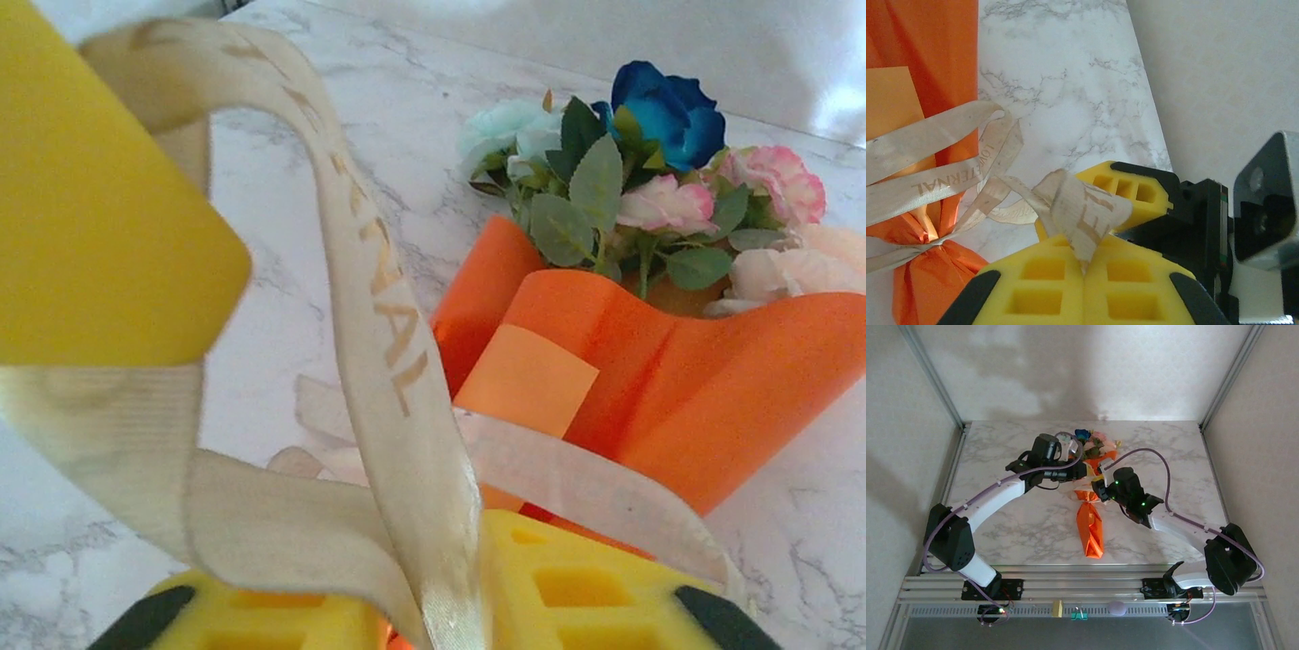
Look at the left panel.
Operator: Lateral shift needed to align the end effector with the ribbon @ (386,338)? In cm, please.
Robot: 0.7 cm left.
Operator: Homework: in the wrist camera image, how far above or below the gripper axis is the ribbon @ (386,338)?
Options: 4.1 cm up | 4.1 cm down
Robot: 4.1 cm up
